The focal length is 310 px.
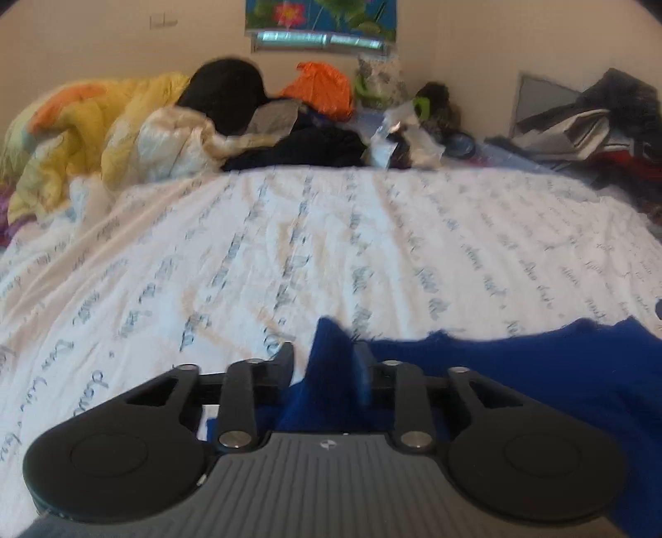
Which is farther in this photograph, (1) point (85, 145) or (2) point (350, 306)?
(1) point (85, 145)

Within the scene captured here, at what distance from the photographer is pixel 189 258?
0.295 metres

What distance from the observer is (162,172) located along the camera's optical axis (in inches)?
20.06

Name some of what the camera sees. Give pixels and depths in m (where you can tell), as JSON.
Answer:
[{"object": "blue garment", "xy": [559, 373]}, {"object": "bed", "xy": [331, 248], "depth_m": 0.314}]

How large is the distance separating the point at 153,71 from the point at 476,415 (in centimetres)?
200.2

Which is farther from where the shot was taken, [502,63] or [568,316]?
[502,63]

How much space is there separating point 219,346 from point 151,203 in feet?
0.978

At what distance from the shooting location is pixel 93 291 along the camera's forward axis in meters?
0.244

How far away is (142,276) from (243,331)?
0.138m

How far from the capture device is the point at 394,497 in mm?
43

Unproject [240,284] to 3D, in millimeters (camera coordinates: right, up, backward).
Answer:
(-76, -6, -264)

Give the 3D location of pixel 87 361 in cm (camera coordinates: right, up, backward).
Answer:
(-18.9, -6.6, -18.2)

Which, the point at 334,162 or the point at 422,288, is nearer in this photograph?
the point at 422,288

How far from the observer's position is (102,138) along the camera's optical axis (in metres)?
0.479

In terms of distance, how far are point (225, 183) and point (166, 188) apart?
9.8 centimetres

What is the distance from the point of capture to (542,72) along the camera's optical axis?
135.1 cm

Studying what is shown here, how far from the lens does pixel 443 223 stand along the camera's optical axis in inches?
14.61

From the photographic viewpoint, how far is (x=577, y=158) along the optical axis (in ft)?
3.296
